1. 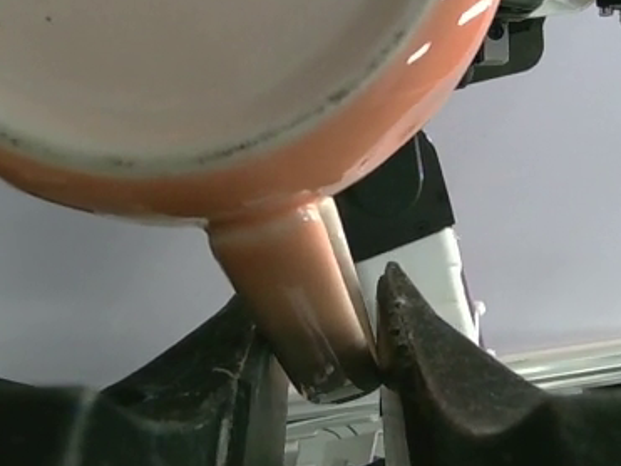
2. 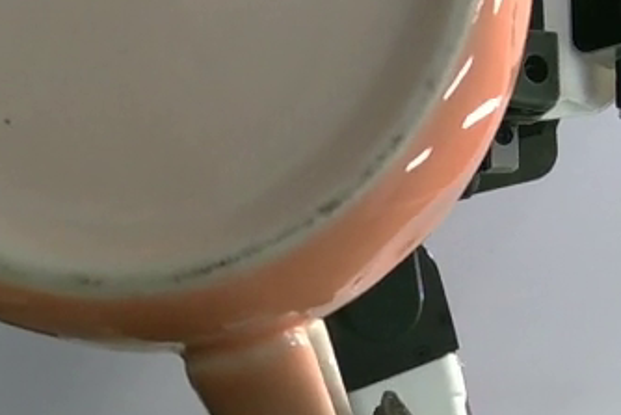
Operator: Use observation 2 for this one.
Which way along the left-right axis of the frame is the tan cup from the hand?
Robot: left
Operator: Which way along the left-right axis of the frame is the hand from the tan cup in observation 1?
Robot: right
